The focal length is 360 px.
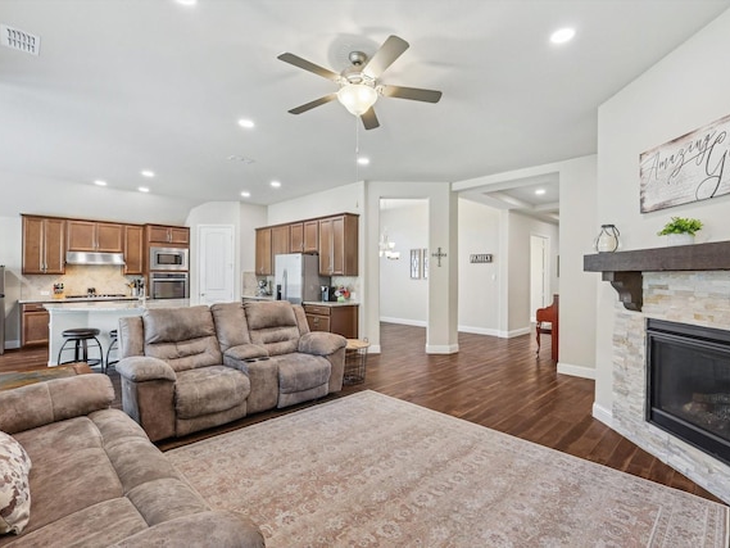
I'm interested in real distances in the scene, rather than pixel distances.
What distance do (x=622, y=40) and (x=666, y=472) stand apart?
2.88 meters

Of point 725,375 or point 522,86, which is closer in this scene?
point 725,375

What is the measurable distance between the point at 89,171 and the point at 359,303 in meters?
4.63

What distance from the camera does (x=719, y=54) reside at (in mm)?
2147

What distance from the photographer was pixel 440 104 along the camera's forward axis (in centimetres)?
325

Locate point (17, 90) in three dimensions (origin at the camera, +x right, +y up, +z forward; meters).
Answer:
(-2.95, 1.56, 3.16)

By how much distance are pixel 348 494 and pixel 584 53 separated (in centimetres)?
328

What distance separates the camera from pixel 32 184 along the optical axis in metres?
6.12

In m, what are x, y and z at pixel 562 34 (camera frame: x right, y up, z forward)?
(1.26, 1.52, 2.26)

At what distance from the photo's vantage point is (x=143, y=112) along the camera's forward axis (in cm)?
352

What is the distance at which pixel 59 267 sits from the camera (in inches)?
268

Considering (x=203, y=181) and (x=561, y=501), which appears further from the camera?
(x=203, y=181)

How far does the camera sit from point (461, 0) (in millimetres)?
2011

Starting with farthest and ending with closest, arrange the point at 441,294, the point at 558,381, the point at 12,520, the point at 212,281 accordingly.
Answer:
the point at 212,281
the point at 441,294
the point at 558,381
the point at 12,520

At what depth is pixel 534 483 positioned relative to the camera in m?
2.24

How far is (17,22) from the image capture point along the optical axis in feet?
7.55

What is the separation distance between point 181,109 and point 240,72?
1.00 metres

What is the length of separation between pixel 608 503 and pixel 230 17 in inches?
142

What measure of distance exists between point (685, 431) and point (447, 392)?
2047 mm

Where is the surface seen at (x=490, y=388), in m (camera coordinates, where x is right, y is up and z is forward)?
(1.45, -1.31, 4.12)

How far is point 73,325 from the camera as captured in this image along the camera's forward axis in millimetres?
4994

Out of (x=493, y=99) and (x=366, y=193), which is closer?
(x=493, y=99)

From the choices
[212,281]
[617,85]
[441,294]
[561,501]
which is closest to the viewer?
[561,501]
